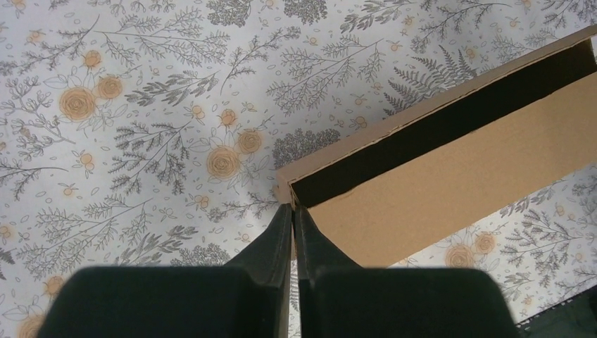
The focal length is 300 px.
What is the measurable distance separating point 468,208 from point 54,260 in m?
0.42

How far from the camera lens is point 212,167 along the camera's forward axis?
0.36 m

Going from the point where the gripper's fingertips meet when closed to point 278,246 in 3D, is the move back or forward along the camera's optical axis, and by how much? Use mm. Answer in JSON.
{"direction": "back", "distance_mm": 58}

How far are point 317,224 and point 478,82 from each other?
6.18 inches

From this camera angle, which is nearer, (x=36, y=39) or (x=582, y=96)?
(x=582, y=96)

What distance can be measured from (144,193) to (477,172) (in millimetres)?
339

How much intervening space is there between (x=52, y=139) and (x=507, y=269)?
0.59 metres

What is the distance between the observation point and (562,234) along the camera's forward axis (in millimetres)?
409

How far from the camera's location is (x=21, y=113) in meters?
0.34

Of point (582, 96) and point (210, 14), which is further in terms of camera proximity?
point (210, 14)

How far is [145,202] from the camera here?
35.4cm

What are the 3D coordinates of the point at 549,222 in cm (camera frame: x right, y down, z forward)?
(34.0, 6.8, 40.8)

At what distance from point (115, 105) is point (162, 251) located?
181 mm

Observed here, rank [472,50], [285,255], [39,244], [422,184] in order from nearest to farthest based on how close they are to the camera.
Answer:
[285,255]
[422,184]
[39,244]
[472,50]

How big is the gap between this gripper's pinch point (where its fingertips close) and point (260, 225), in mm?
228

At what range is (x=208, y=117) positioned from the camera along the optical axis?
36.6 centimetres

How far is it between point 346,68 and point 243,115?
14.4 cm

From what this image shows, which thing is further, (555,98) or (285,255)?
(555,98)

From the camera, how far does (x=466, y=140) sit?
198mm

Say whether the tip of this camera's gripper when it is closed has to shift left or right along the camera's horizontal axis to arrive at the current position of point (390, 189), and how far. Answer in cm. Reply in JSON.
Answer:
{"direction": "right", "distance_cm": 5.9}

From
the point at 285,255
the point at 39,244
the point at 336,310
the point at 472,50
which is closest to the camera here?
the point at 336,310

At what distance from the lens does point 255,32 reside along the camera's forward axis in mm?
377

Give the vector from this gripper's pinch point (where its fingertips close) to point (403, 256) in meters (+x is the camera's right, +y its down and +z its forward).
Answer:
(0.070, 0.036, 0.047)

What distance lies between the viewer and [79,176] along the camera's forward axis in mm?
348

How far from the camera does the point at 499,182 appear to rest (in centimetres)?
20.3

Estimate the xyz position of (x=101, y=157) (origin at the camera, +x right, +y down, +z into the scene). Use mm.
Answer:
(-233, -17, 351)

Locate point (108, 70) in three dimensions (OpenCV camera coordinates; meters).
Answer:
(-0.228, -0.121, 0.357)
